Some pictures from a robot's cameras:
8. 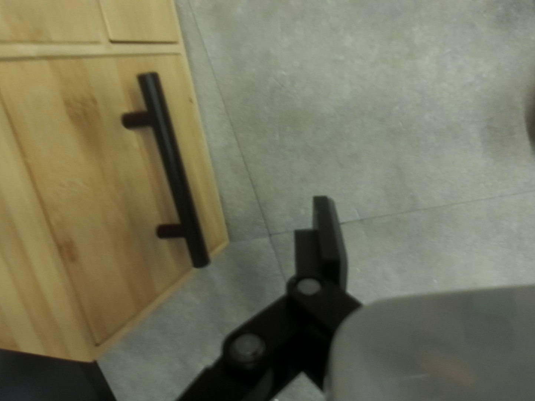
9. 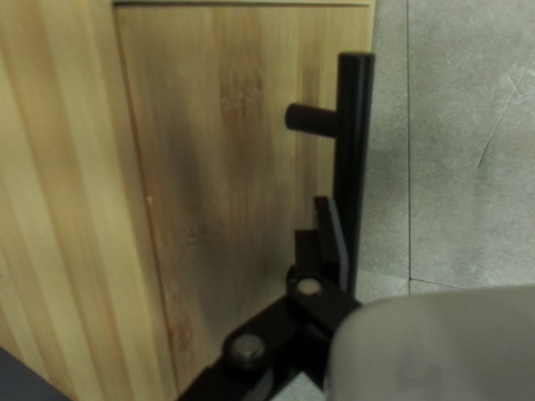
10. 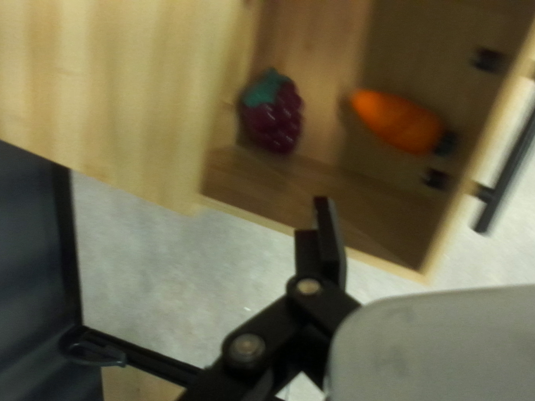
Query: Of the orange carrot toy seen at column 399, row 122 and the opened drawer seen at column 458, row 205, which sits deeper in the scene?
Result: My answer is the orange carrot toy.
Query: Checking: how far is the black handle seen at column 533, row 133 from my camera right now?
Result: I'd say 0.221 meters.
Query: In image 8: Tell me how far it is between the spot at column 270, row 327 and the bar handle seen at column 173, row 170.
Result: Straight line: 0.172 meters.
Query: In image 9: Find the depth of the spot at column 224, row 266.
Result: Roughly 0.141 meters from the viewpoint.
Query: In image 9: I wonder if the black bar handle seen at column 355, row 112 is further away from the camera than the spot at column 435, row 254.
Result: no
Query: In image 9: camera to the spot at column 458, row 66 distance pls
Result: 0.190 meters from the camera.
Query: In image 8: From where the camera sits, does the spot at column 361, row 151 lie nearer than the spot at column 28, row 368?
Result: yes
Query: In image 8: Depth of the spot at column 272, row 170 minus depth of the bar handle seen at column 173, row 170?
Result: By about 0.072 meters.
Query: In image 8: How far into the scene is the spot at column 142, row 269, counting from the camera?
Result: Roughly 0.267 meters from the viewpoint.
